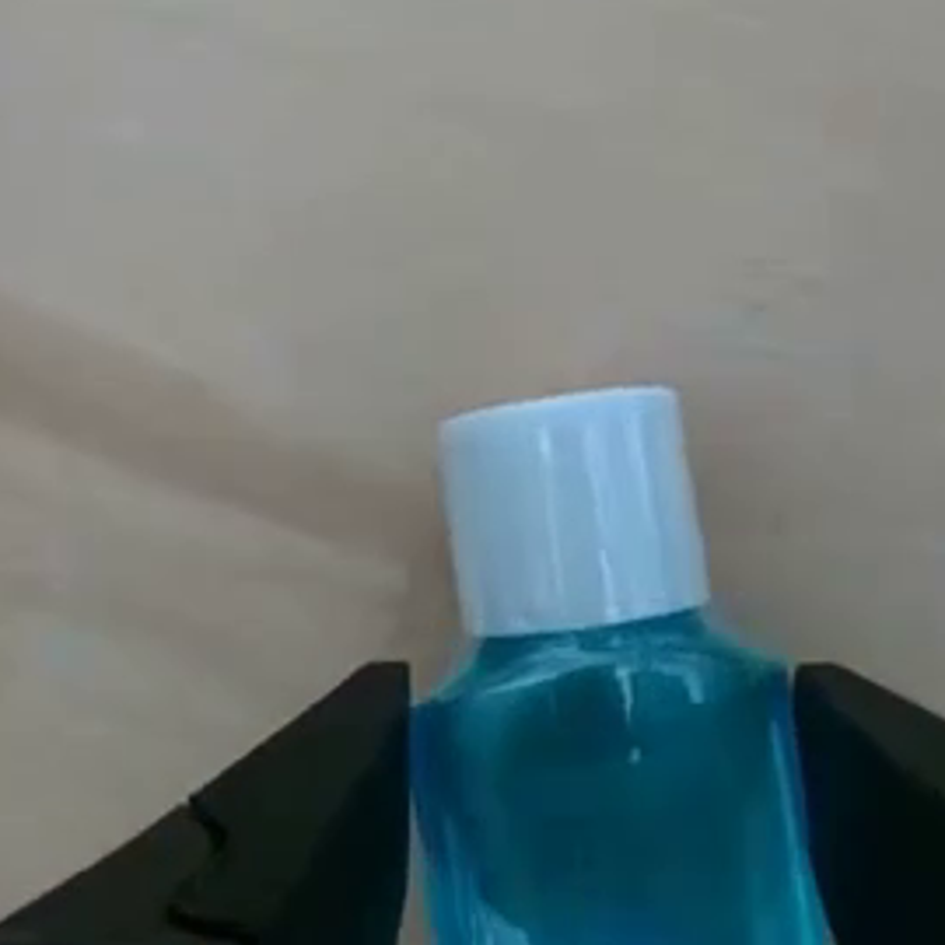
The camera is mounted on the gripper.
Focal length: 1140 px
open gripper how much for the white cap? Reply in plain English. Probably around 2.2 centimeters.
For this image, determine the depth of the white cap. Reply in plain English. About 9.8 centimeters.
